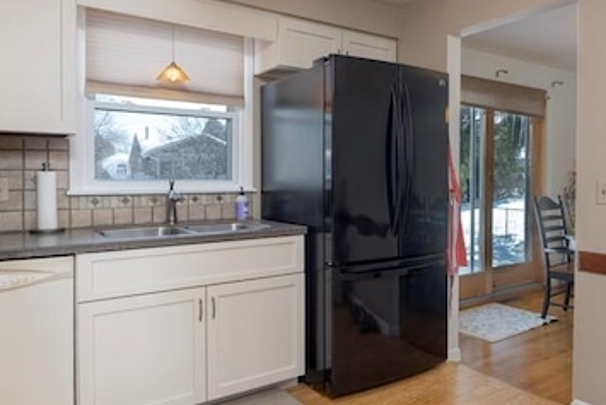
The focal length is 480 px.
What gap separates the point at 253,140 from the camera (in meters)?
3.27

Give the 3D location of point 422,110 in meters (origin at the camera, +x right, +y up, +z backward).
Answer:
(0.73, 0.56, -2.97)

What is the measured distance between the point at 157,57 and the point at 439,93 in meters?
1.75

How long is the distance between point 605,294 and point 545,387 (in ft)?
2.54

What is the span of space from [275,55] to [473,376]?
238 centimetres

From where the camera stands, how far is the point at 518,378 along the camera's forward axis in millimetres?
2969

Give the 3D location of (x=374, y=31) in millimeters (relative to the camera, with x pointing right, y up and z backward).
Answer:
(515, 1218, -3509)

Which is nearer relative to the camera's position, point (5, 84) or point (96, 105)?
point (5, 84)

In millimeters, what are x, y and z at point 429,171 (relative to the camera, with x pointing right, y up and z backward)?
(791, 189, -3026)

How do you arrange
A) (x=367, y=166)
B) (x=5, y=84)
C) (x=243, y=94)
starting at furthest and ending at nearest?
(x=243, y=94) → (x=367, y=166) → (x=5, y=84)

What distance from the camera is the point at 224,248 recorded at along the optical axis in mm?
2514

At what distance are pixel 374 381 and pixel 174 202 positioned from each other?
1596 mm

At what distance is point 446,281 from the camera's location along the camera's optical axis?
316 cm

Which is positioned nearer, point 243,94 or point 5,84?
point 5,84

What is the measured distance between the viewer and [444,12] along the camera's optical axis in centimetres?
328

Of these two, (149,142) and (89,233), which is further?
(149,142)

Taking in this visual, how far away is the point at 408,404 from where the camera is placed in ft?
8.66

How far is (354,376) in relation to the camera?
272cm

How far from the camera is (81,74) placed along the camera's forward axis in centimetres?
269

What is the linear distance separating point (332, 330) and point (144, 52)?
1944mm

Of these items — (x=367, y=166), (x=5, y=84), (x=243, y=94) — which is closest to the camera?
(x=5, y=84)

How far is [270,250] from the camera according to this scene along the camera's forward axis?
8.78 feet

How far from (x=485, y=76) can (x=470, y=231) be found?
60.6 inches
